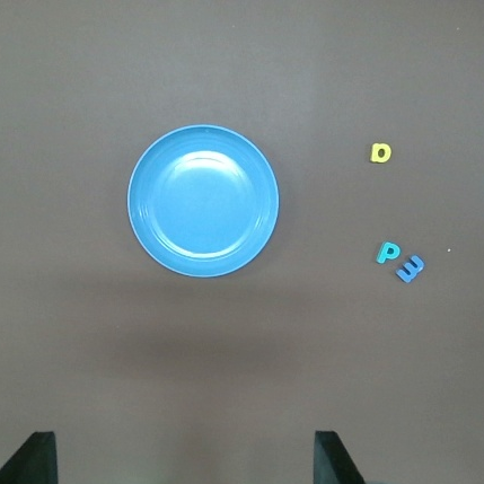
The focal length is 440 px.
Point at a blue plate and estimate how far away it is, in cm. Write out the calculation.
Pixel: (202, 191)
Endpoints: (203, 125), (203, 276)
Size in the image = 276 - 125 = 151 px
Real size ≈ 19.6 cm
Distance = focal length * real size / size in the image = 440 * 19.6 / 151 = 57.1 cm
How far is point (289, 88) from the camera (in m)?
0.561
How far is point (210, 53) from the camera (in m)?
0.551
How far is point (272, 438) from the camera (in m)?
0.667
